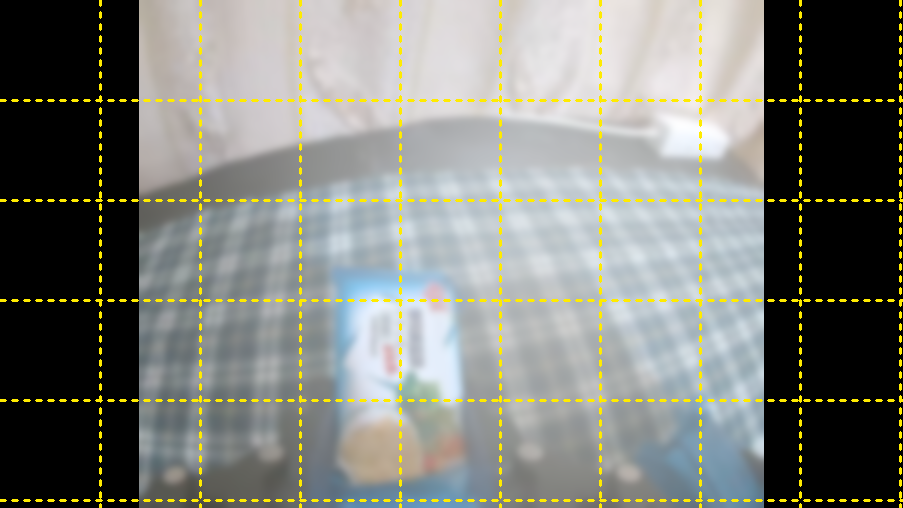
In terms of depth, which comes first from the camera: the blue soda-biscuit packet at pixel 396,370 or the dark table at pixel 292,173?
the blue soda-biscuit packet
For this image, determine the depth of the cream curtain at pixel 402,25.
about 8.6 inches
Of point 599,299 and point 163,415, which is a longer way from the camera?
point 599,299
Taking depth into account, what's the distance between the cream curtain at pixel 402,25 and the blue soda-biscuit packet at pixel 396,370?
about 9.7 inches
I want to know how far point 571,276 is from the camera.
about 7.5 inches
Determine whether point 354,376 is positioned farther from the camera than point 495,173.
no
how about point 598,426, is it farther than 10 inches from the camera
no
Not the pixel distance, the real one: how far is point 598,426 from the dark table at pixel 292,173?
about 10.6 inches
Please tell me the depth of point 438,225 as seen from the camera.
about 8.2 inches
